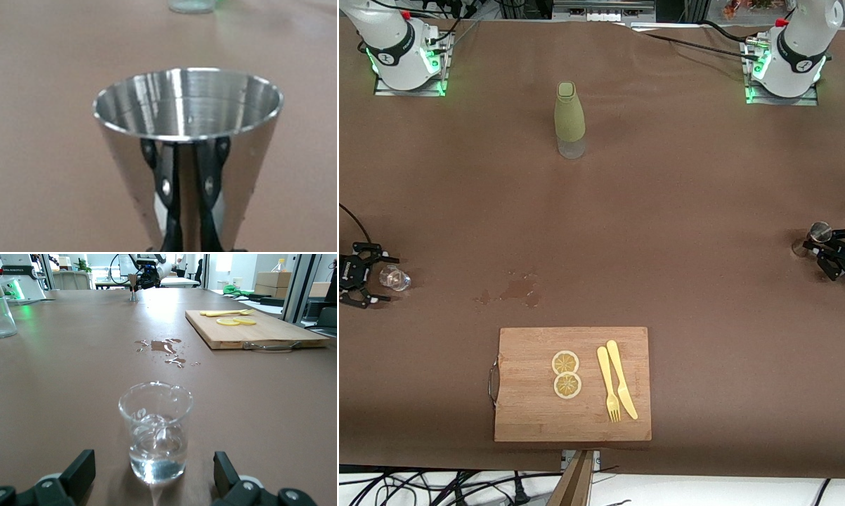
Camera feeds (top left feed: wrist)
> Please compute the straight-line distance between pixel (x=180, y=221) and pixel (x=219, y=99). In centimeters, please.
4 cm
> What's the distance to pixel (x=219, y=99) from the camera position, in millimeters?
140 mm
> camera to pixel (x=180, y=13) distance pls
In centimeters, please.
72 cm
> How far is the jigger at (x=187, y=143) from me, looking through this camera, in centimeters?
11 cm
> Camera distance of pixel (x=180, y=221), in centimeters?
12 cm
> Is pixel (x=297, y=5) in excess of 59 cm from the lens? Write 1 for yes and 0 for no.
1
